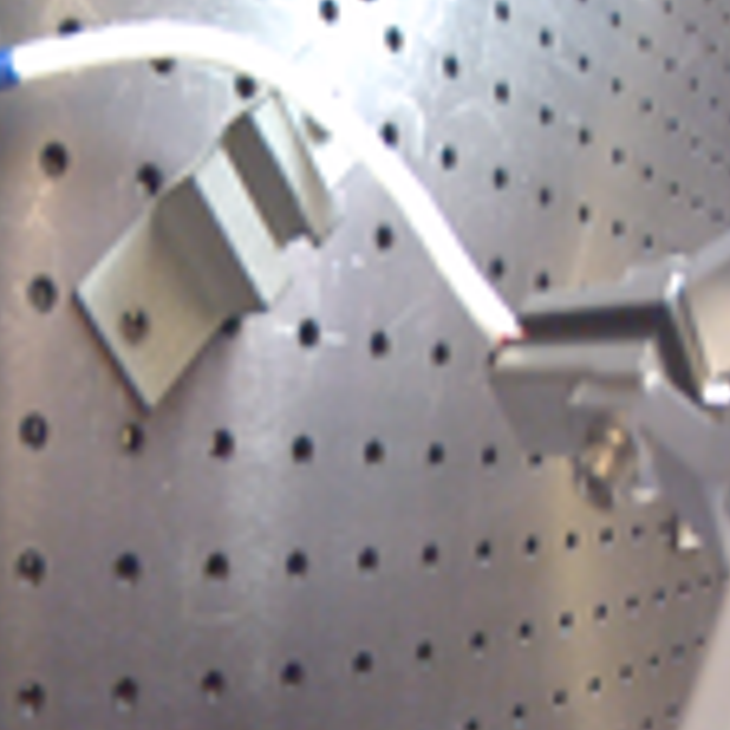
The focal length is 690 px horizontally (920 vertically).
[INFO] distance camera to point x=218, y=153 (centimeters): 14.7
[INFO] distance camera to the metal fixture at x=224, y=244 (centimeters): 15.2
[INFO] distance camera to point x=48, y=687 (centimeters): 15.0
